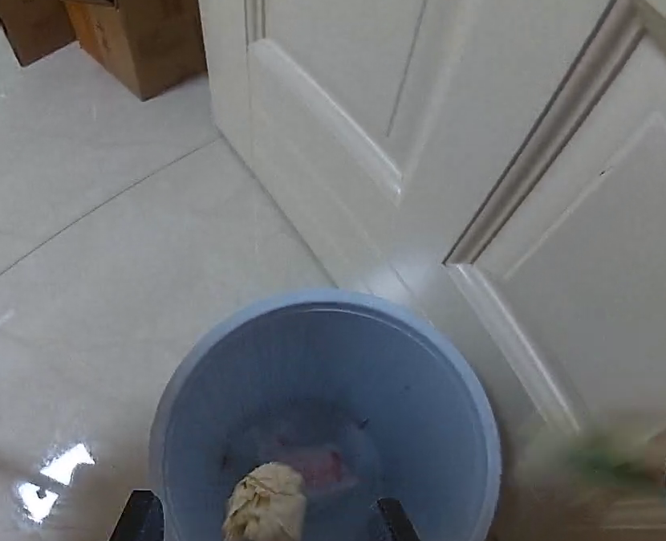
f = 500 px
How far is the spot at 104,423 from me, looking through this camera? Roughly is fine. ~54 cm.
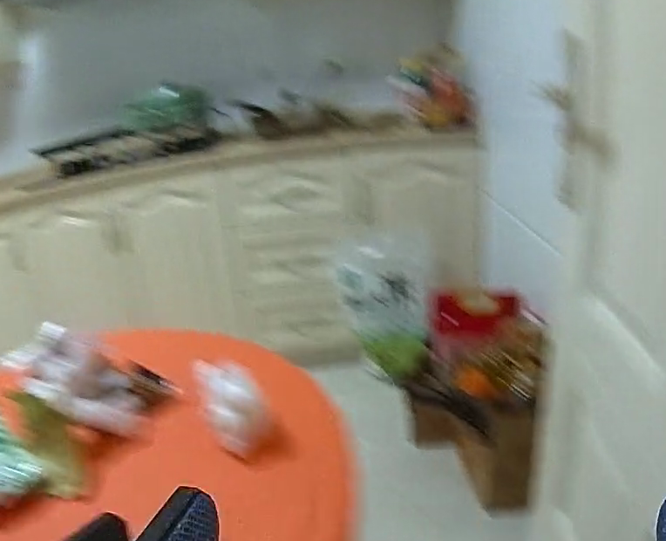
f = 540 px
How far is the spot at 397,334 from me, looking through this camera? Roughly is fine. ~169 cm.
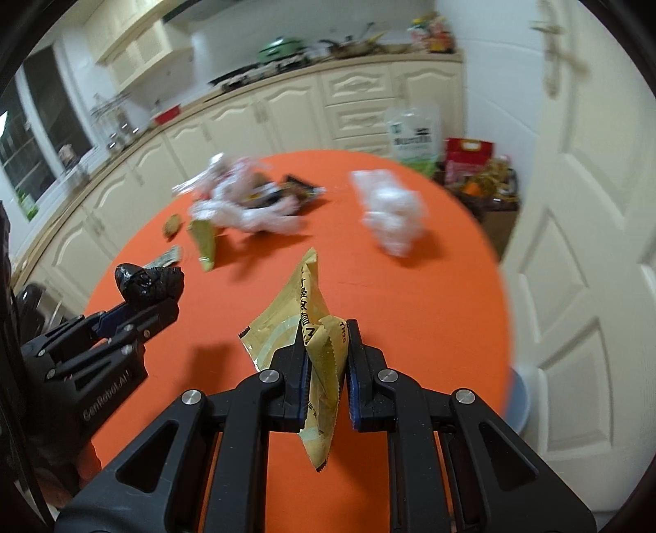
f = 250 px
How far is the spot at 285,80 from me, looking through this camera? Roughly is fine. ~117 cm.
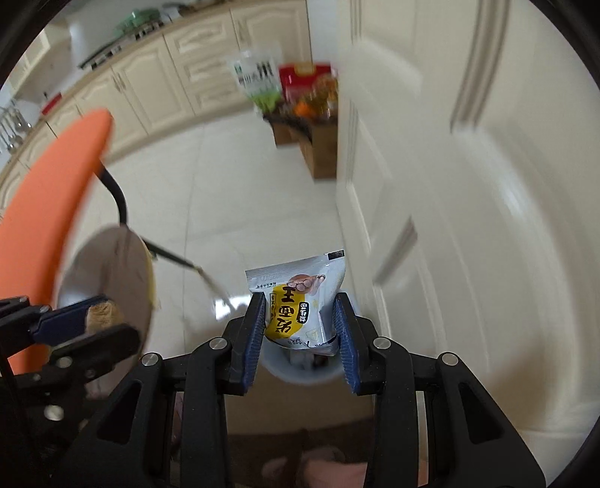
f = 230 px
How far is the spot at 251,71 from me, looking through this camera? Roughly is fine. ~102 cm.
